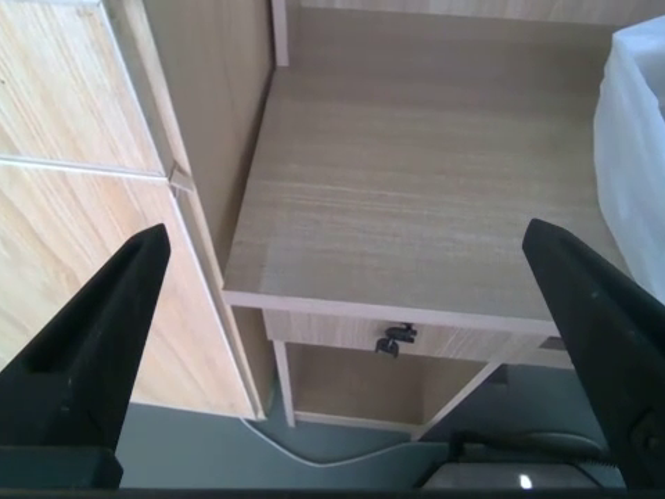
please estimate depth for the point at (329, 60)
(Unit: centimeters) About 57.8 centimeters.
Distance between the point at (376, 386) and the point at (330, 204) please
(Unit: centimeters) About 58.6 centimeters.
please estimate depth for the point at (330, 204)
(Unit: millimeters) About 452 millimeters.
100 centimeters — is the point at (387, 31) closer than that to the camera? Yes.
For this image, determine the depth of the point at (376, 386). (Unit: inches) About 36.7 inches.
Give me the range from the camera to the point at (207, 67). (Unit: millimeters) About 347 millimeters.
